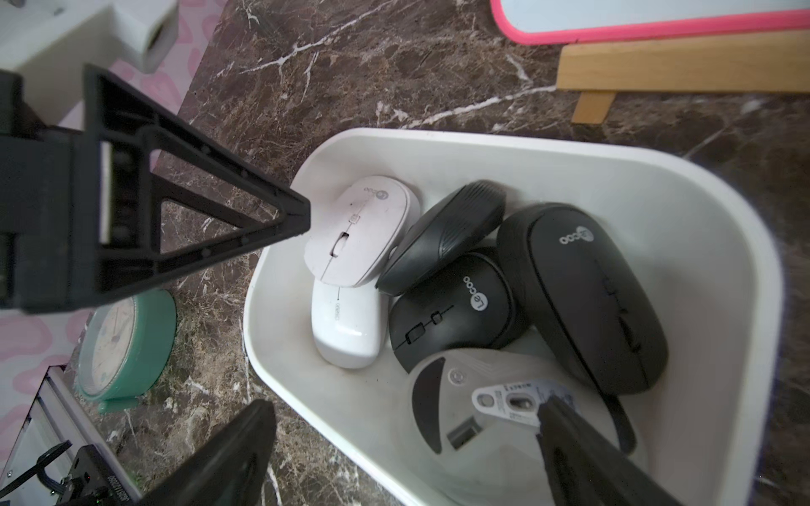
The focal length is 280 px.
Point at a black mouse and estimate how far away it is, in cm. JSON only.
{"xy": [580, 296], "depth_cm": 14.0}
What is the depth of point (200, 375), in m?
0.302
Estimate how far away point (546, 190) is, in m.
0.163
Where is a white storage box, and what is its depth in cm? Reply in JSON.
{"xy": [654, 199], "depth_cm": 13.4}
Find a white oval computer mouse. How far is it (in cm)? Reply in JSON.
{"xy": [375, 211], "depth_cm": 19.8}
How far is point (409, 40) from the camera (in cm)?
29.6
